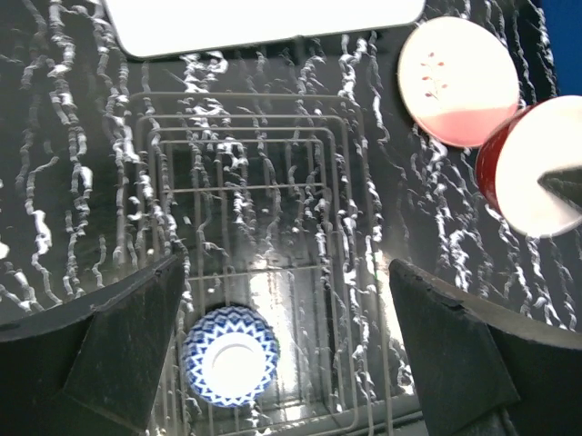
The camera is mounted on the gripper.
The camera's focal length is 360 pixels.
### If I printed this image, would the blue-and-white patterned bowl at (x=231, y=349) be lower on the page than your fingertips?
Yes

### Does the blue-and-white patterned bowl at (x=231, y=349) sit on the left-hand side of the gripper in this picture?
Yes

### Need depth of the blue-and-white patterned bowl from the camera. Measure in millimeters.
Roughly 379 millimetres

